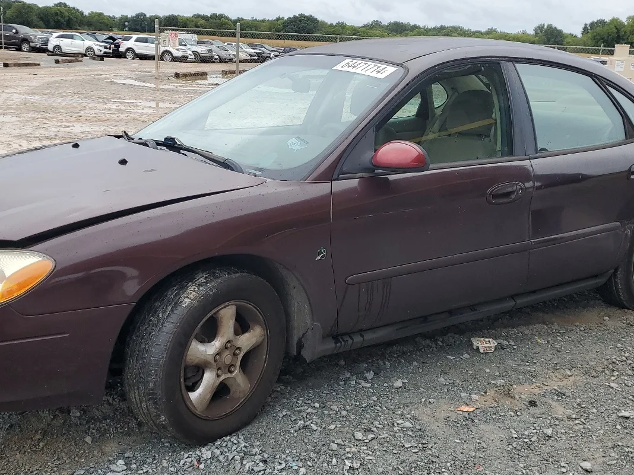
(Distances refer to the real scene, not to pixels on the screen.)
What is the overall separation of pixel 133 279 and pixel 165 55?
136 feet

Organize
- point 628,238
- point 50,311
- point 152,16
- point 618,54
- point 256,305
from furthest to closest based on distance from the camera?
point 152,16
point 618,54
point 628,238
point 256,305
point 50,311

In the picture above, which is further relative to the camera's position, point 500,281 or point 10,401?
point 500,281

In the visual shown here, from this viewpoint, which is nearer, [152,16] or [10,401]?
[10,401]

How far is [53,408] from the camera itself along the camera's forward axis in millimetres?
3143

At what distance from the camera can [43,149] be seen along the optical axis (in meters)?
4.04

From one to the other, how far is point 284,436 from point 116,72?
29.6 m

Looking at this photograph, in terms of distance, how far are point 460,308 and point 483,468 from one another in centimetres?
107

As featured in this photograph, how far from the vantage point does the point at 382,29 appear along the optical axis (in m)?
49.1

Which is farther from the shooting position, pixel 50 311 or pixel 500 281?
pixel 500 281

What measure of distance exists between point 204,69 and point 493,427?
106 ft

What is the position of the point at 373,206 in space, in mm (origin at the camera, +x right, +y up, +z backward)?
(251, 137, -3505)

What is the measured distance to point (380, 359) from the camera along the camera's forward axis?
413cm

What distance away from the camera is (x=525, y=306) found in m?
4.63

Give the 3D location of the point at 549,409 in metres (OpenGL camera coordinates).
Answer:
(1.11, -0.82, -3.69)

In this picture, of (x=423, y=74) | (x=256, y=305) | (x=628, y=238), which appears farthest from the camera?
(x=628, y=238)

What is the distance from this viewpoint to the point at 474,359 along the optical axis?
4.20 m

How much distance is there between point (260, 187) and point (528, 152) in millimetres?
1596

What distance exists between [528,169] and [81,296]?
7.88 feet

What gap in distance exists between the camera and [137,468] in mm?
3019

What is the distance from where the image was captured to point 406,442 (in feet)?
10.9

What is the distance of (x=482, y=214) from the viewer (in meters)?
3.91

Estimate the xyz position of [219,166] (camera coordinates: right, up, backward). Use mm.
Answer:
(-437, 320, -3514)
